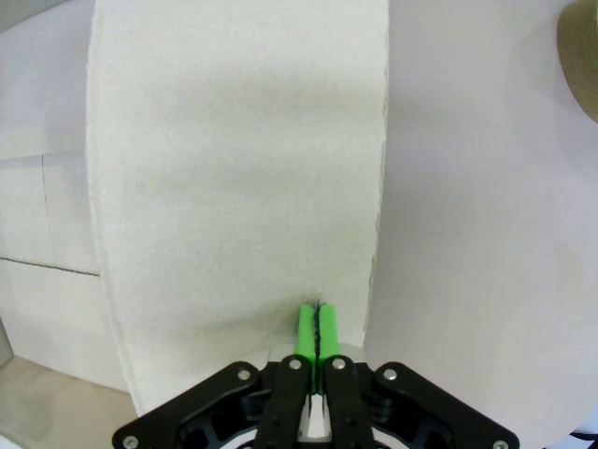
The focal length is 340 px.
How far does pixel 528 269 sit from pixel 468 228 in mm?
66

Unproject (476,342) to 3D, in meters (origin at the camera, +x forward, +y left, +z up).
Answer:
(0.226, -0.144, -0.085)

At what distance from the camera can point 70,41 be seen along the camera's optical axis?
186 mm

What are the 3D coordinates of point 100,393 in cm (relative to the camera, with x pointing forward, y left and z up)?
(26.8, 18.3, -15.5)

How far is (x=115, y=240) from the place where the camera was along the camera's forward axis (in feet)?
0.491

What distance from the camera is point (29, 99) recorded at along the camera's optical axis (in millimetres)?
199

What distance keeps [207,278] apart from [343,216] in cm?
6.9

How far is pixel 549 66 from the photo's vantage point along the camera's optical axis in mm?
164

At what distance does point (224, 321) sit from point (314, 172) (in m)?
0.083

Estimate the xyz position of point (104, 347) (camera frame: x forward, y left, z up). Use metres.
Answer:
(0.259, 0.165, -0.101)

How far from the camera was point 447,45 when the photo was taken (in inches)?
6.75

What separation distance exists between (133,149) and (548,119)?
0.256m

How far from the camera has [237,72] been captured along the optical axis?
5.15 inches

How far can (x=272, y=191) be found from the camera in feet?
0.476

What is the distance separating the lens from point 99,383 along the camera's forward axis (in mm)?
275

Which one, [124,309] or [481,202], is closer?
[124,309]

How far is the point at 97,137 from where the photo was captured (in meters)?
0.136

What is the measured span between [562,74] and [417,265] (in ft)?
0.593

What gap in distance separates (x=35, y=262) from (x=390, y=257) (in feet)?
0.958

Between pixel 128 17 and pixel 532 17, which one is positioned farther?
pixel 532 17
